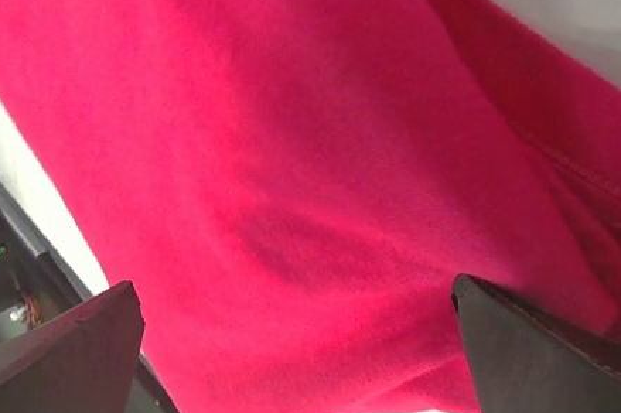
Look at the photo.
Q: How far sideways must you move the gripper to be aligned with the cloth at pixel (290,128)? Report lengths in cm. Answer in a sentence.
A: Taken left-right from the claw, the cloth at pixel (290,128) is located 0.3cm to the left.
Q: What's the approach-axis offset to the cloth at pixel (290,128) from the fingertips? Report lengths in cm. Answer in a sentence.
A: Projected onto the approach axis, the distance from the fingertips to the cloth at pixel (290,128) comes to 4.3cm.
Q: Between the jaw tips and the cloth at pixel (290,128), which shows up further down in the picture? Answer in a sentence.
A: The jaw tips are further down in the picture.
